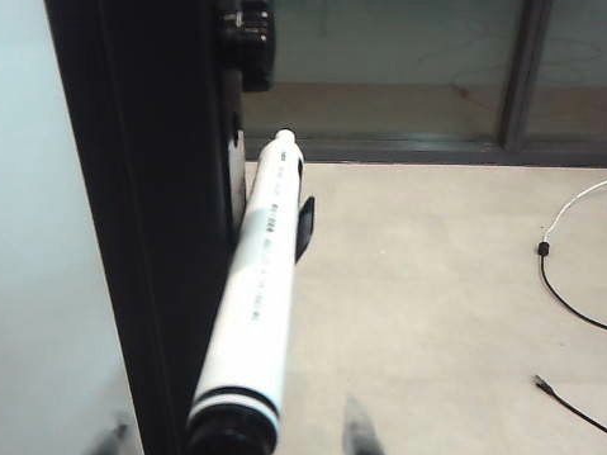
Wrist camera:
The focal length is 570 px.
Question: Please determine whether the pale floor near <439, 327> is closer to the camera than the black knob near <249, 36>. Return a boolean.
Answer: false

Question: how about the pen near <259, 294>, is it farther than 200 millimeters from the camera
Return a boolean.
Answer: false

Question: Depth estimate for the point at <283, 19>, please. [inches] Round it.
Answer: The camera is 67 inches from the point at <283, 19>.

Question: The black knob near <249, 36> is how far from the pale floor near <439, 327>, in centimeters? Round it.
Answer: I'd say 125 centimeters.

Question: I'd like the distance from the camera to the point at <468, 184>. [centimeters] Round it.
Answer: The point at <468, 184> sits about 184 centimeters away.

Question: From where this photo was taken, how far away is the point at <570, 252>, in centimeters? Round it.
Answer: Roughly 155 centimeters.

